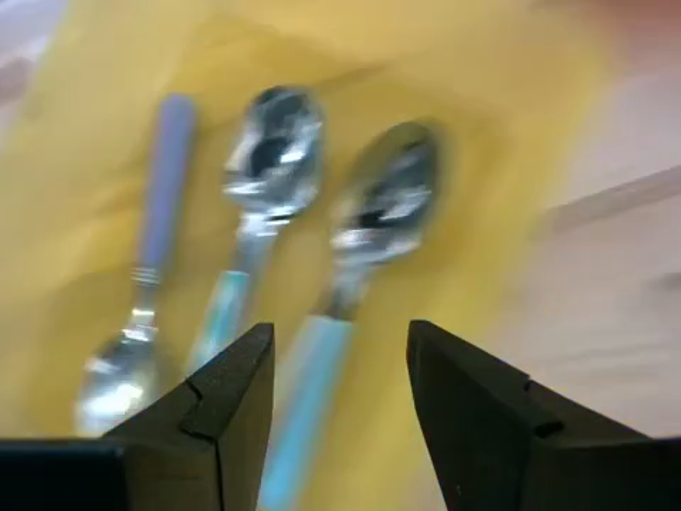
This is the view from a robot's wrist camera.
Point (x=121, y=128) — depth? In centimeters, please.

22.1 centimeters

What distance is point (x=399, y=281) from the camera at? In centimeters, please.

20.8 centimeters

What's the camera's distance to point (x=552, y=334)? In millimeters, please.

203 millimeters

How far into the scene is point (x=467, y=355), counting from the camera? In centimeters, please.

8.7 centimeters

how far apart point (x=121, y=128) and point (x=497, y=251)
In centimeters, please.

18.8 centimeters

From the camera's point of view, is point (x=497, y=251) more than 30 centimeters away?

No

